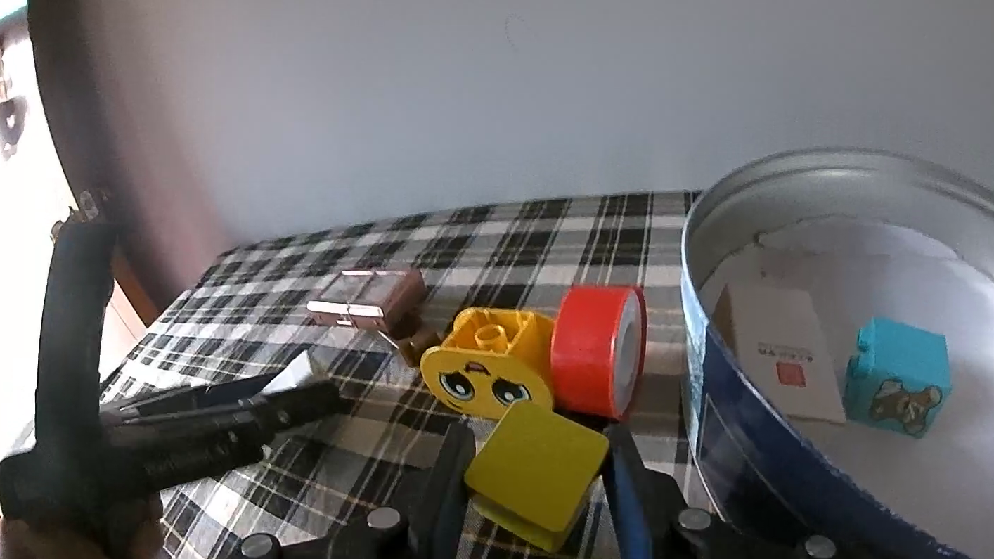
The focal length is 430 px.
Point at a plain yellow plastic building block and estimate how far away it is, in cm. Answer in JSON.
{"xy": [536, 477], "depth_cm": 10.1}
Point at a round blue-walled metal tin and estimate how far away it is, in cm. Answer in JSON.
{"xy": [756, 474], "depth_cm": 9.8}
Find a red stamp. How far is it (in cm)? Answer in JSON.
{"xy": [787, 370], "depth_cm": 13.1}
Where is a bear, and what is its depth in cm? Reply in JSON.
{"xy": [900, 379], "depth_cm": 11.4}
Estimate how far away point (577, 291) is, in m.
0.166
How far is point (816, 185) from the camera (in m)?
0.207
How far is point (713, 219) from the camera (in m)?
0.191
